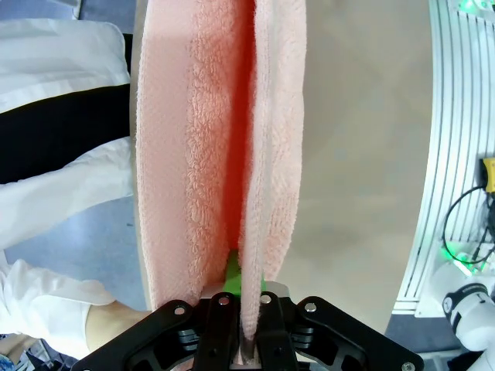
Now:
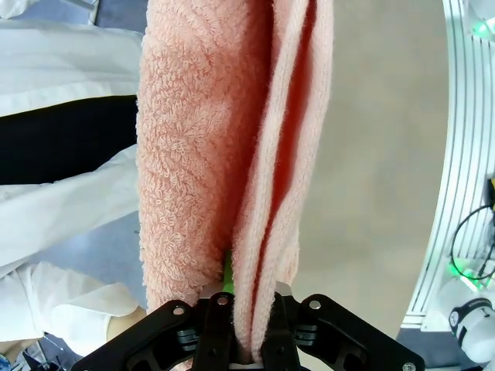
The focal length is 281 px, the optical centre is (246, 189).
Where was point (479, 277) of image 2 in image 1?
[474, 261]
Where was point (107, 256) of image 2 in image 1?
[101, 251]
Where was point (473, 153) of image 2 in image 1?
[463, 132]
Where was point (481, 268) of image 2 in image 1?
[475, 252]
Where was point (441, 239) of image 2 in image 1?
[432, 222]
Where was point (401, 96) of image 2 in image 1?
[380, 73]
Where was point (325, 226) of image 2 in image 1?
[305, 212]
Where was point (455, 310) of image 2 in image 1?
[448, 295]
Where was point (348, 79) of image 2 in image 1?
[323, 58]
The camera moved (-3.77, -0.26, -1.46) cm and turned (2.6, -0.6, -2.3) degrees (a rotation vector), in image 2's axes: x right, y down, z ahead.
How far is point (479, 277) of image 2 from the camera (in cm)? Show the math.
Match in image 1: (474, 261)
Lens distortion: too large to triangulate
Estimated depth ≈ 53.0 cm
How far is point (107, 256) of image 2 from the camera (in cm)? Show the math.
Match in image 1: (101, 251)
Lens distortion: too large to triangulate
Estimated depth ≈ 182.8 cm
